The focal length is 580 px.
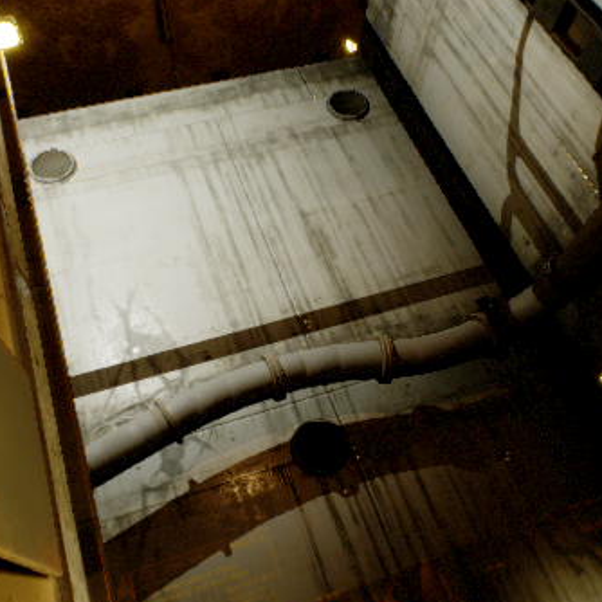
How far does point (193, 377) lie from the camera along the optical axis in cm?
846

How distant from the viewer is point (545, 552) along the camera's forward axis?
7.47 meters

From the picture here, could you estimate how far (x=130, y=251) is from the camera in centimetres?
963

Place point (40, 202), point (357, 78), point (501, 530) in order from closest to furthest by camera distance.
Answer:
point (501, 530) → point (40, 202) → point (357, 78)

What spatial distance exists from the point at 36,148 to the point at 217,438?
653 centimetres

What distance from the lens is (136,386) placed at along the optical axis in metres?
8.31

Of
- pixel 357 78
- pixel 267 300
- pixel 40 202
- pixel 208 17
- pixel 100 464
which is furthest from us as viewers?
pixel 357 78

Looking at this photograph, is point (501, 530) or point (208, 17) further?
point (501, 530)

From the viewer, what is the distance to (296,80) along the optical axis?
40.1 feet

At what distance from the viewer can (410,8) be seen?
10980 mm

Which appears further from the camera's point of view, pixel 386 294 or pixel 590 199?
pixel 386 294

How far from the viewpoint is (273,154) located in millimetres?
11069

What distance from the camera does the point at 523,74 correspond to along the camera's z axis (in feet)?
28.1

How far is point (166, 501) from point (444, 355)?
165 inches

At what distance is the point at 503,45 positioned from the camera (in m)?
8.84

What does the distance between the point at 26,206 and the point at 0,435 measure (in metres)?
1.63

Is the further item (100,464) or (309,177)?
(309,177)

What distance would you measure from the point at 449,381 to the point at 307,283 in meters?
2.73

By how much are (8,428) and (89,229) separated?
30.8 feet

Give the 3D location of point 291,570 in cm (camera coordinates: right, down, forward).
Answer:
(-14, 350, 708)

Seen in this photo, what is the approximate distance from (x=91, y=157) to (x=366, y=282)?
5.49m

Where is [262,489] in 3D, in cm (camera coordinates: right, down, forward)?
(-54, 260, 762)

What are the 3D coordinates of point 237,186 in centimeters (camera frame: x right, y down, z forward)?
(-117, -197, 1057)
